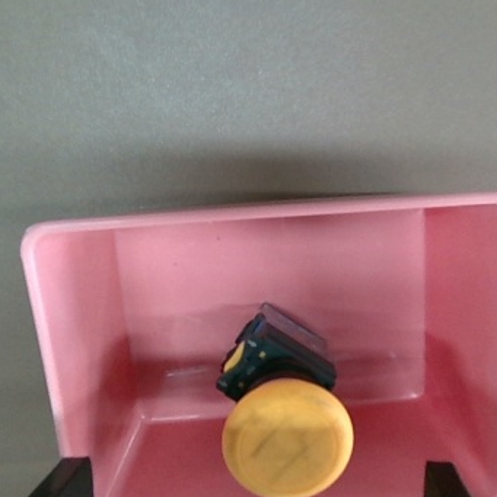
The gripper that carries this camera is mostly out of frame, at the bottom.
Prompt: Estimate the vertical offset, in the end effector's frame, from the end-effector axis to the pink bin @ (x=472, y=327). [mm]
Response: Looks like 35 mm up.

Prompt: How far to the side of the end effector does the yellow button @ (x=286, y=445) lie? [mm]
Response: Something like 7 mm to the right.

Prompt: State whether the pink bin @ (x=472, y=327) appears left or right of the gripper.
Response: Right, that's it.

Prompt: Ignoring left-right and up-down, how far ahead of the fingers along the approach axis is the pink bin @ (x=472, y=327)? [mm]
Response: About 41 mm.

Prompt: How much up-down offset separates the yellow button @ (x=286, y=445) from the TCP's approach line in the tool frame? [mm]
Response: Nudge it 9 mm up.

